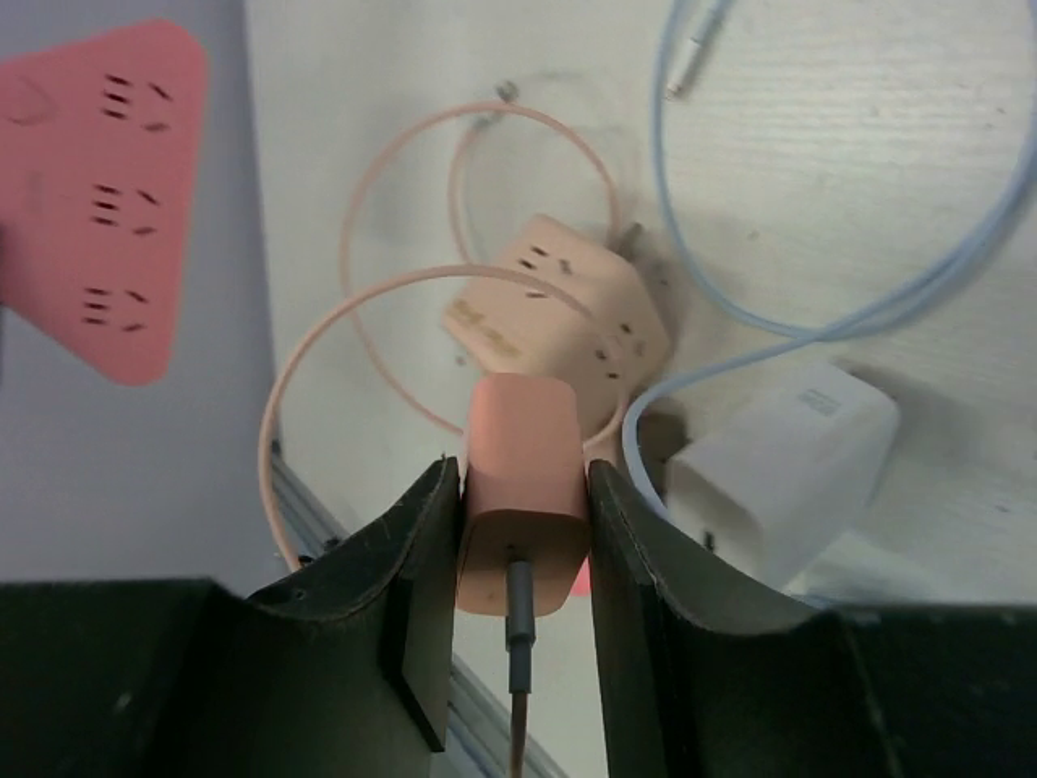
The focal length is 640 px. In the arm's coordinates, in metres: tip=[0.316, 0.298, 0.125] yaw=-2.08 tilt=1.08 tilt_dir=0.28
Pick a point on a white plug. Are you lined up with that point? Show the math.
White plug: pixel (765, 490)
Going straight down, the gripper lands at: (786, 413)
Gap right in the image: about 0.032 m (measured parallel to the ground, though from here the point appears left of the landing spot)
Gap up in the image: about -0.005 m
Image right, in the arm's axes = (cos(yaw), sin(yaw)) = (cos(-2.08), sin(-2.08)) = (-0.487, -0.873)
Image up, in the arm's axes = (-sin(yaw), cos(yaw)) = (0.873, -0.487)
Move = gap right * image right + gap up * image up = 0.032 * (-0.487, -0.873) + (-0.005) * (0.873, -0.487) = (-0.020, -0.026) m
Goal = tip + move = (0.316, 0.298) + (-0.020, -0.026) = (0.296, 0.272) m
Length of the move = sqrt((-0.020)^2 + (-0.026)^2) = 0.033 m
Lined up (within 0.02 m)? 0.033 >= 0.02, so no
